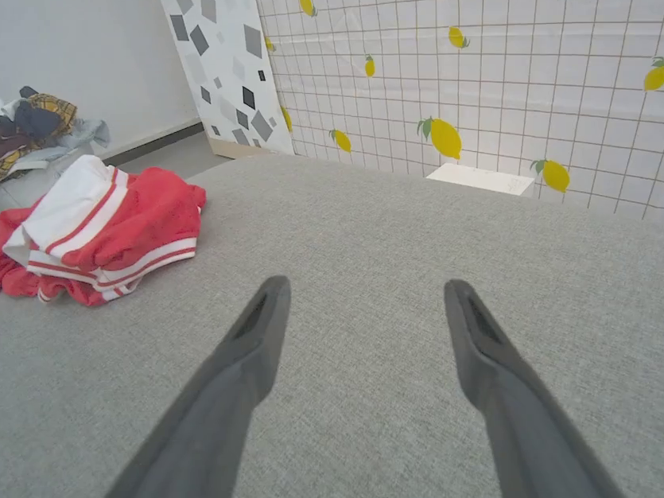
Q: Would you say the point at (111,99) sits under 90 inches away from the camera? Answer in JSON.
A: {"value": true}
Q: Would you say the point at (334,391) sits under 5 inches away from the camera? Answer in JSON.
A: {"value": false}
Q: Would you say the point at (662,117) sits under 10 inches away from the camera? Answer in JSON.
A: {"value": false}
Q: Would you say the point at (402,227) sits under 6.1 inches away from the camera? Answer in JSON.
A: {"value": false}
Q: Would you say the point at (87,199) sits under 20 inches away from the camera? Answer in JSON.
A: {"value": true}
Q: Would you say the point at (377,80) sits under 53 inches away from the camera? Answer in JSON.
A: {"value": true}
